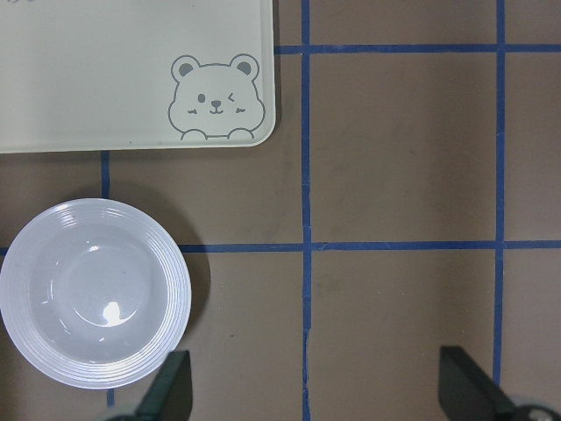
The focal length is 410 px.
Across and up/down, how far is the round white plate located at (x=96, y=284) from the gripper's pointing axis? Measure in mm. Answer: left 238 mm, down 69 mm
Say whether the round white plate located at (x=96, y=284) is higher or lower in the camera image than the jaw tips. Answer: higher
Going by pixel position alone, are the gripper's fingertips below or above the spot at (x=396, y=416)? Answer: above
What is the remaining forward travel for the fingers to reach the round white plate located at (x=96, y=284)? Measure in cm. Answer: 32.8 cm
